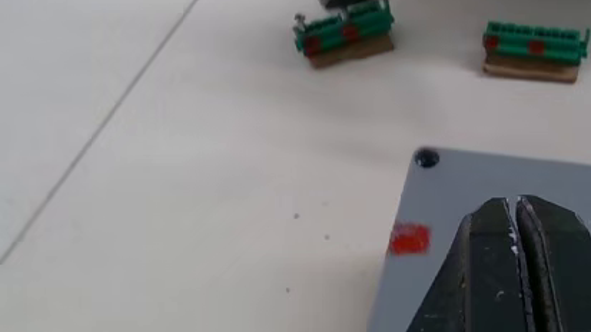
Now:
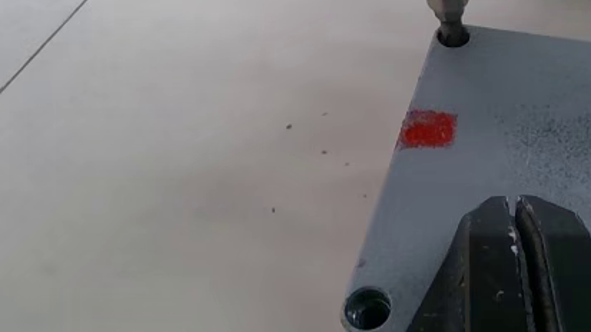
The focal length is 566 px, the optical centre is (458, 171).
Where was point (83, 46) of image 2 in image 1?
[118, 150]
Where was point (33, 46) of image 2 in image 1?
[76, 152]
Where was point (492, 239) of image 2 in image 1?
on the gripper
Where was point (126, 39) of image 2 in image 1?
[154, 142]
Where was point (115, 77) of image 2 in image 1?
[147, 177]
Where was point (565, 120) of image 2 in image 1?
hidden
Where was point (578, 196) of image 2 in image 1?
hidden
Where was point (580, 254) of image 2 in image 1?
on the gripper
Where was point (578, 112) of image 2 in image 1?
hidden
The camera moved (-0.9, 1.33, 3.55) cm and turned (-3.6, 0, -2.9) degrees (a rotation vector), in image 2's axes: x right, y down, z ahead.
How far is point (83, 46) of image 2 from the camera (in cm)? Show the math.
Same point in image 1: (118, 150)
Lens distortion: small
With the camera's turn undone = (118, 150) rotated by (3.6, 0, 2.9) degrees = (119, 97)
Disparity in y = 97 - 46 = 51 px
Pixels from centre = 97 - 171 = -74 px
Depth = (focal length * move down - pixels from centre * move ahead) / disparity = (566 * 1.33 - (-74) * 3.55) / 51 = (752.78 - (-262.7)) / 51 = 1015.48 / 51 = 19.9 cm
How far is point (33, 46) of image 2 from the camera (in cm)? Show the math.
Same point in image 1: (76, 152)
Lens distortion: too large to triangulate
Depth by eye ~ 19.6 cm
